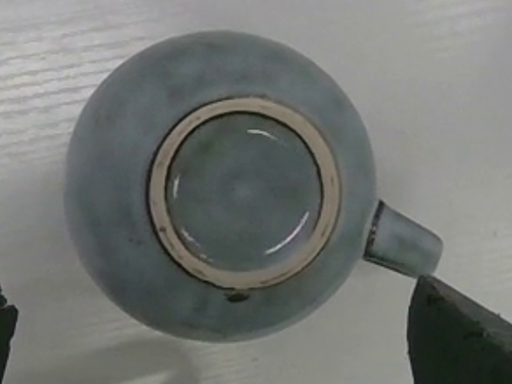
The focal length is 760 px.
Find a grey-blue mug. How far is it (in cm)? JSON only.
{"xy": [230, 218], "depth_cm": 20.8}
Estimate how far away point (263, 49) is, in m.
0.21
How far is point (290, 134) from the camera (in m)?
0.21
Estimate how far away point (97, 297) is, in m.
0.29
